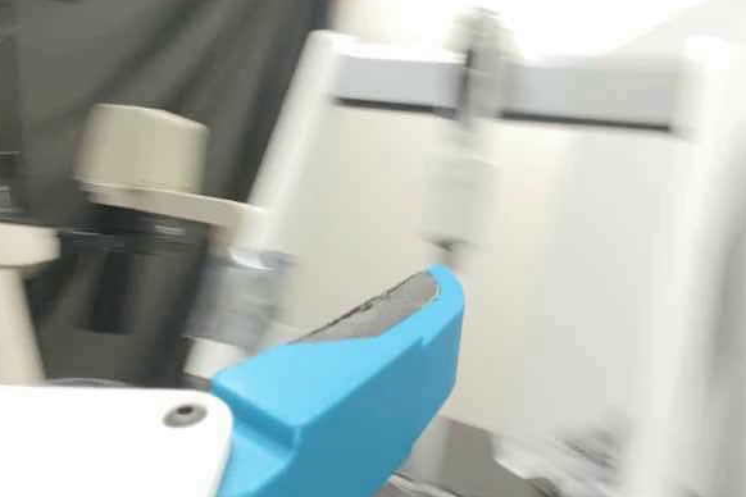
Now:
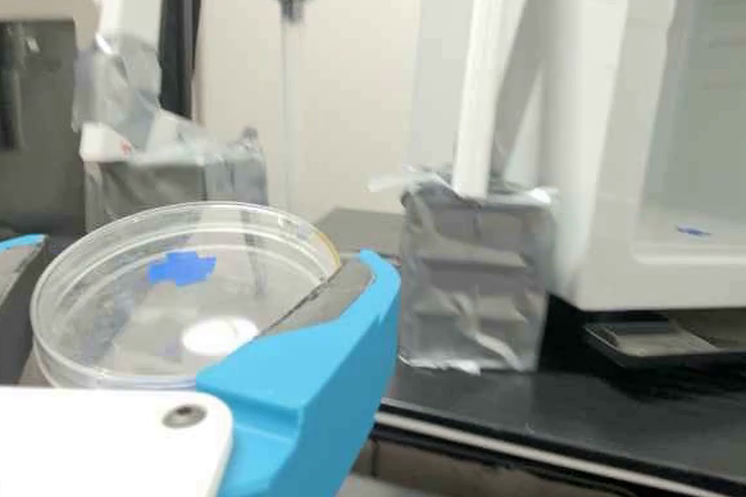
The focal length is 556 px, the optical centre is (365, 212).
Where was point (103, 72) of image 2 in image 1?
[244, 287]
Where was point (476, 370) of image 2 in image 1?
out of view
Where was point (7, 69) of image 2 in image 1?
[144, 256]
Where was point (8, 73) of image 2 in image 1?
[144, 260]
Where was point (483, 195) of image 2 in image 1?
out of view
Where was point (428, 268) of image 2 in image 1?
out of view
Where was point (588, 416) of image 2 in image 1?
out of view
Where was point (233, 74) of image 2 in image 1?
[330, 240]
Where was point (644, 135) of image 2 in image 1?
out of view
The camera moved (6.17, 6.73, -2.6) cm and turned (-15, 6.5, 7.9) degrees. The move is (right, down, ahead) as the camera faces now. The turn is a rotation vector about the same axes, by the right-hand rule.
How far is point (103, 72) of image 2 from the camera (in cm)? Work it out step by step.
Match in image 1: (244, 287)
Lens distortion: small
With the camera's turn undone = (244, 287) rotated by (15, -6.5, -7.9) degrees = (178, 162)
Disparity in y = 162 - 72 = 90 px
Pixels from centre = 162 - 212 = -50 px
Depth = (focal length * move down - pixels from centre * move ahead) / disparity = (556 * 6.73 - (-50) * (-2.6)) / 90 = (3741.88 - 130) / 90 = 3611.88 / 90 = 40.1 cm
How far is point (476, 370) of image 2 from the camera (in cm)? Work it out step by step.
Match in image 1: out of view, so can't triangulate
Estimated depth ≈ 35.9 cm
